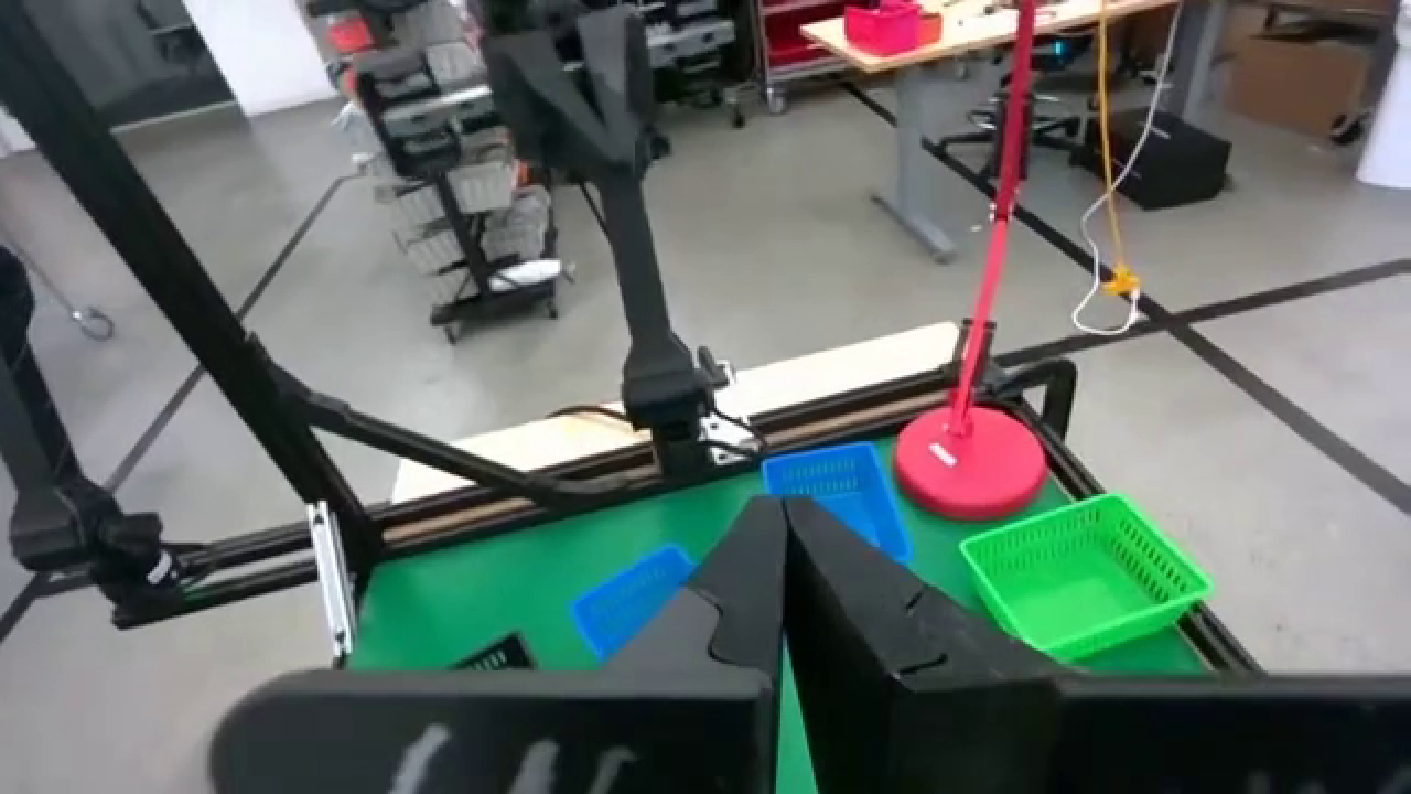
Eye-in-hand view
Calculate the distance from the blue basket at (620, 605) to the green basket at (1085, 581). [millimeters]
405 mm
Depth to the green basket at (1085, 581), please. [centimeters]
61.1 cm
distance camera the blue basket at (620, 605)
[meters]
0.639 m
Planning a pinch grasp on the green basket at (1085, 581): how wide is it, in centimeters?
15.6 cm
